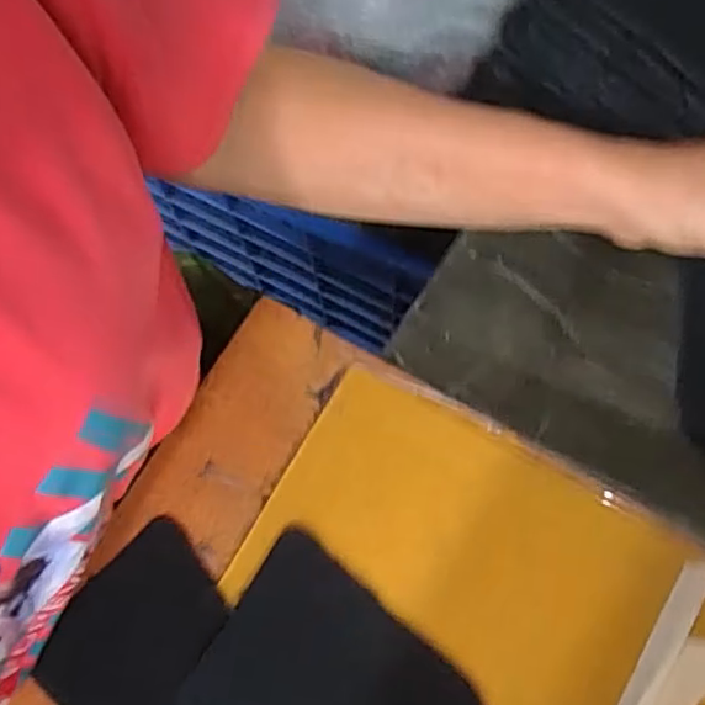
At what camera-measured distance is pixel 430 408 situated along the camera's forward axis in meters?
0.41

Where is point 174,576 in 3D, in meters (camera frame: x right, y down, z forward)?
(-0.093, 0.116, 0.382)

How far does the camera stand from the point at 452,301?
0.47 metres

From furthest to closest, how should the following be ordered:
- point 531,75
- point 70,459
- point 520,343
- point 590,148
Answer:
point 520,343 > point 531,75 > point 590,148 > point 70,459

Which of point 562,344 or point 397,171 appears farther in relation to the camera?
point 562,344

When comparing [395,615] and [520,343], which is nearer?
[395,615]

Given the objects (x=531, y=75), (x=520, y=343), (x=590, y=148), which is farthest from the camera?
(x=520, y=343)

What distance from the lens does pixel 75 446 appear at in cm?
24.5

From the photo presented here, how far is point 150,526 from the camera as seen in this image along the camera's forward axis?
15.47 inches

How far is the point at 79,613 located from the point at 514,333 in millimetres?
289

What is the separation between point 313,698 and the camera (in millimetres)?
360

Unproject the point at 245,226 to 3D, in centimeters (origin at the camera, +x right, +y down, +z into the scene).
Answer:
(-11.2, -13.1, 81.1)

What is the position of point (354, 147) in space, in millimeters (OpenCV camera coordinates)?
(1, -100, 381)

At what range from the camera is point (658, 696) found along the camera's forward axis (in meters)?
0.35

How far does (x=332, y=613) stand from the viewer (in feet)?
1.25

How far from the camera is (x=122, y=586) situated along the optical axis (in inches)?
14.84

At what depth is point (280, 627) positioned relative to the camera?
0.37m

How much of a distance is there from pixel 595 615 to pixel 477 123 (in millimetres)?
249

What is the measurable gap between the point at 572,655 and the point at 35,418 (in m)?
0.28

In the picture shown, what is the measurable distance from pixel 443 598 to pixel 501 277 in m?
0.20

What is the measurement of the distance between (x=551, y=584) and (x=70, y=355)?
263 mm

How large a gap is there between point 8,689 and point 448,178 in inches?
12.01

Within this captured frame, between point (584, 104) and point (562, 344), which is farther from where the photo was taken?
point (562, 344)
